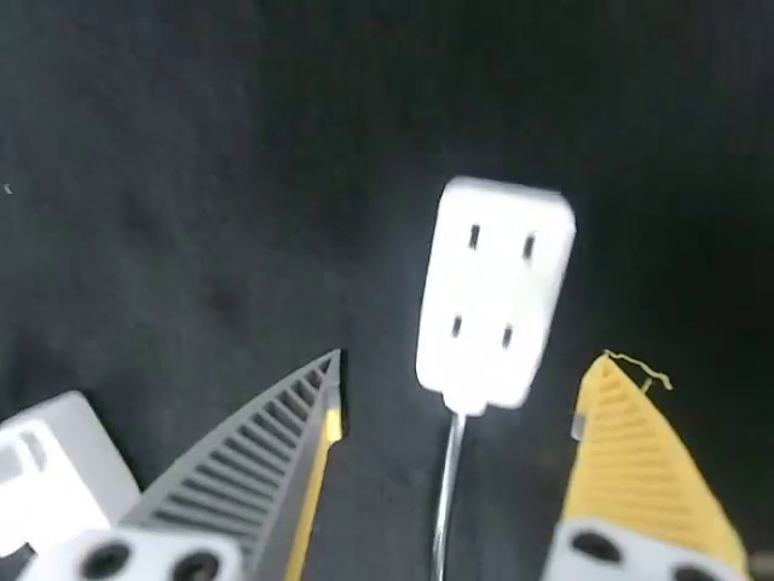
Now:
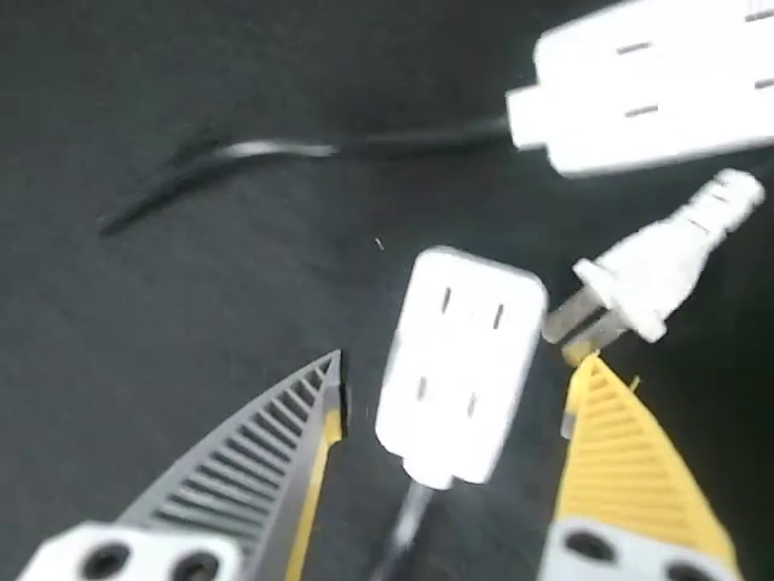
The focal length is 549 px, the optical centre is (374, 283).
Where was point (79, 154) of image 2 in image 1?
out of view
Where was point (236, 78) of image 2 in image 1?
out of view
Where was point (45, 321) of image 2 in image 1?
out of view
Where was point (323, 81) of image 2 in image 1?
out of view
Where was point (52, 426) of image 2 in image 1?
out of view
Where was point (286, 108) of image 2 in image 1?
out of view
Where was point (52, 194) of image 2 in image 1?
out of view
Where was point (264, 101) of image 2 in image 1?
out of view
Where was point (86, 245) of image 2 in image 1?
out of view
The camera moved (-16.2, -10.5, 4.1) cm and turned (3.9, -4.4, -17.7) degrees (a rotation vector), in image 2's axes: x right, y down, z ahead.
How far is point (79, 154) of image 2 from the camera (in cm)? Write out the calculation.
Match in image 1: out of view, so can't triangulate
Estimated depth ≈ 16.1 cm
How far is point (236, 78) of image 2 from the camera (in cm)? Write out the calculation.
Match in image 1: out of view, so can't triangulate
Estimated depth ≈ 14.4 cm
